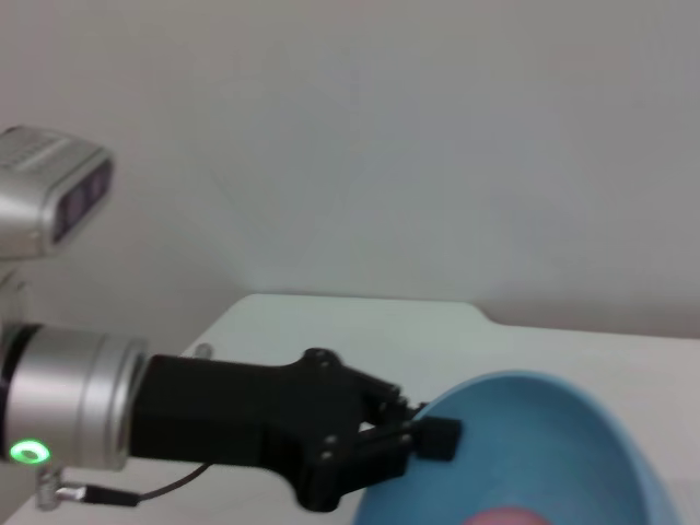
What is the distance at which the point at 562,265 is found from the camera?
0.559 meters

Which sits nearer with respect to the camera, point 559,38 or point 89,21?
point 559,38

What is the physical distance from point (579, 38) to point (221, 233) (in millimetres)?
430

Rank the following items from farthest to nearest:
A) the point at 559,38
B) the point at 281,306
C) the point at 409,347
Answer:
the point at 281,306 > the point at 409,347 > the point at 559,38

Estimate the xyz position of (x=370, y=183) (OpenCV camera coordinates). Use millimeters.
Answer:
(11, -73, 593)

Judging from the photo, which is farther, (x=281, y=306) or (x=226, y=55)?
(x=281, y=306)

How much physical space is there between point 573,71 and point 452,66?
87mm

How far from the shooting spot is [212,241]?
2.464 feet

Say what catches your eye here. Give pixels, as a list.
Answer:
- peach (509, 517)

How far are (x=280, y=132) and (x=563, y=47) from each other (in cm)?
25.6

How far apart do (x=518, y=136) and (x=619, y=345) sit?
17.6 centimetres

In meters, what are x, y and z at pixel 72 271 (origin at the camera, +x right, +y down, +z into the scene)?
(-0.396, 0.011, 0.930)

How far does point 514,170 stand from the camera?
525 millimetres

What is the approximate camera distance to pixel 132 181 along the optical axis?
0.748m

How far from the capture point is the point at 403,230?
610 millimetres

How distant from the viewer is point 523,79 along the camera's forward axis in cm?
47.8

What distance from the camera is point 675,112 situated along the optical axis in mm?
448

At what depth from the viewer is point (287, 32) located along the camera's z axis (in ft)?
1.763
